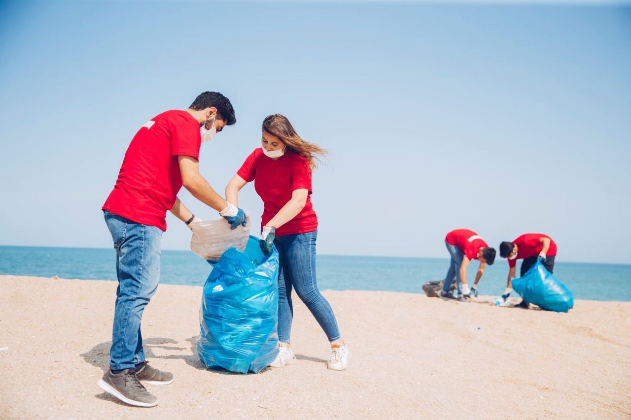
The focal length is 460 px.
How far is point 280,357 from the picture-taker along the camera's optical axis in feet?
11.0

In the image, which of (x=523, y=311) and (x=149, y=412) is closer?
(x=149, y=412)

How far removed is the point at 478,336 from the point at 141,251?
3.95m

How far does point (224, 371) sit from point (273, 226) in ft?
3.48

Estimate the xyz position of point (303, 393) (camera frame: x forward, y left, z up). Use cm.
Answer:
(281, 7, -113)

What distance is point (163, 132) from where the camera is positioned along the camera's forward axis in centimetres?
266

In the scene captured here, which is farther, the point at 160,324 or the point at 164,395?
the point at 160,324

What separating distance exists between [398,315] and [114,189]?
13.6 feet

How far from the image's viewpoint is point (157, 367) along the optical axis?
314cm

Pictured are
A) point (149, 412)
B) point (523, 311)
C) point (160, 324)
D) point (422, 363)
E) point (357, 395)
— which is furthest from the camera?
point (523, 311)

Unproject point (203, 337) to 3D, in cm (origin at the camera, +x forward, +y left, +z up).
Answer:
(318, 78, -88)

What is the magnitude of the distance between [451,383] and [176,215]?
227 centimetres

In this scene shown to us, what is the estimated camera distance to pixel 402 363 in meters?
3.79

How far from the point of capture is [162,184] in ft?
8.76

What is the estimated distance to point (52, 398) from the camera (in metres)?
2.46

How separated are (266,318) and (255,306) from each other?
13 centimetres

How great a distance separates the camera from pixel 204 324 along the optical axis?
312 centimetres

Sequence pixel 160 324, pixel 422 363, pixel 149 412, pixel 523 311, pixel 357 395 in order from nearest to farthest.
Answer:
pixel 149 412 < pixel 357 395 < pixel 422 363 < pixel 160 324 < pixel 523 311

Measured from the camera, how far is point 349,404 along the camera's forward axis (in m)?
2.69

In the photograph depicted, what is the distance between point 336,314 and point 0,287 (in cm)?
387

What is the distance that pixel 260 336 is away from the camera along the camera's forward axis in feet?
10.1

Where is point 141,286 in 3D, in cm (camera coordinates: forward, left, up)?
(259, 98, -43)

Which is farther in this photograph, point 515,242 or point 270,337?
point 515,242
